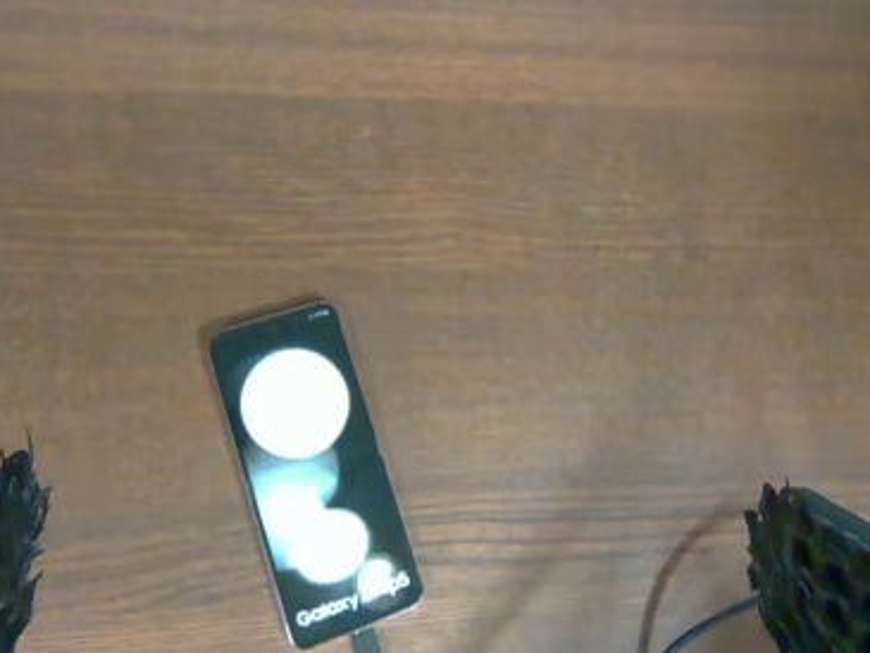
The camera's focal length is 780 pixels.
Operator: The phone length? (in inches) Tell me briefly.
Robot: Estimated 6.5 inches.
Operator: Please work out how wide the phone is. (in inches) Answer in a sentence.
Robot: I'd estimate 2.8 inches.
